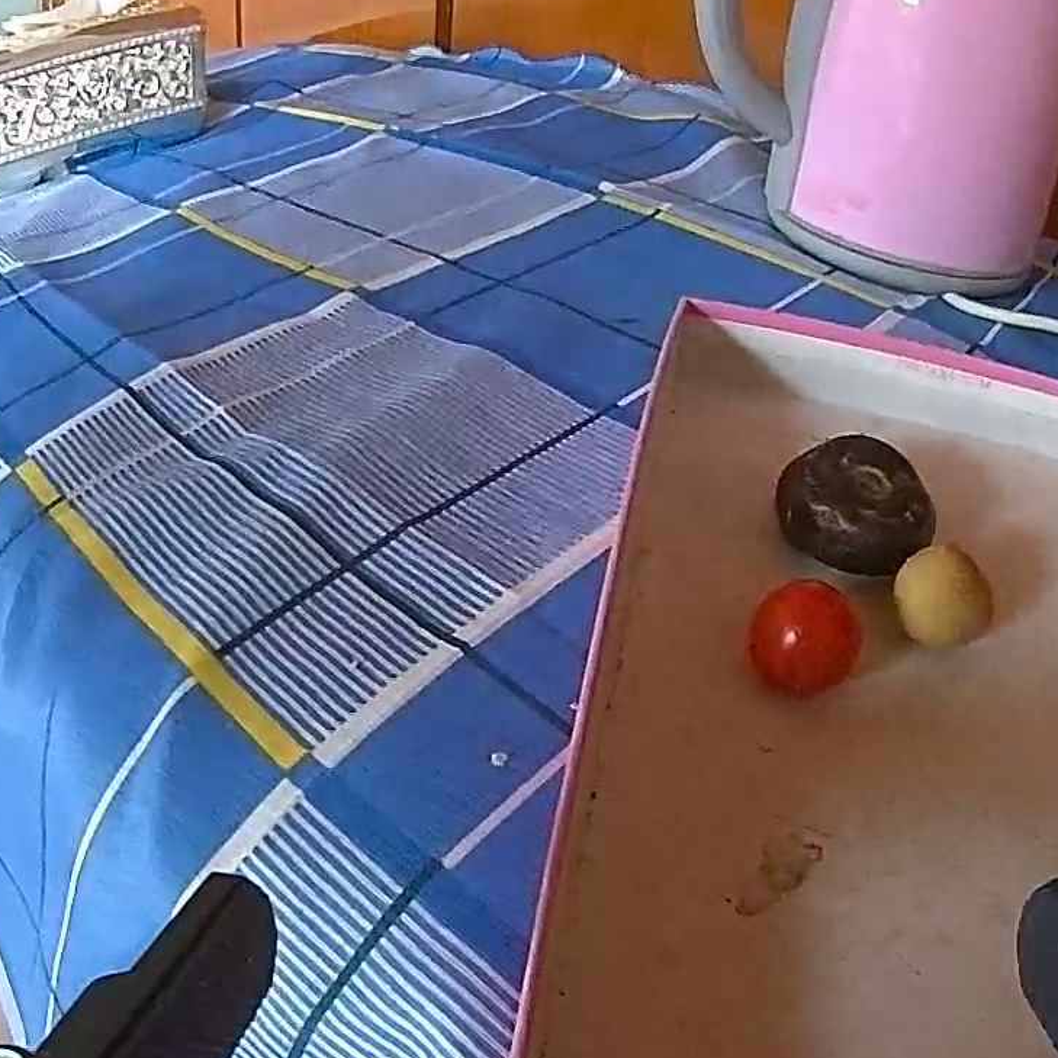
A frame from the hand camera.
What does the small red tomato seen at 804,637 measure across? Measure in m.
I'd put it at 0.026 m.

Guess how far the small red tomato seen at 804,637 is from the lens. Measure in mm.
Looks like 197 mm.

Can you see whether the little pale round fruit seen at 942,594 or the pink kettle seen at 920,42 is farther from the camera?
The pink kettle is further away.

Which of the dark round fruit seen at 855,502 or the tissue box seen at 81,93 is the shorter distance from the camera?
It looks like the dark round fruit is nearer.

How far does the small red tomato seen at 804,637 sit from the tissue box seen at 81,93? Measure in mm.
Just about 572 mm.

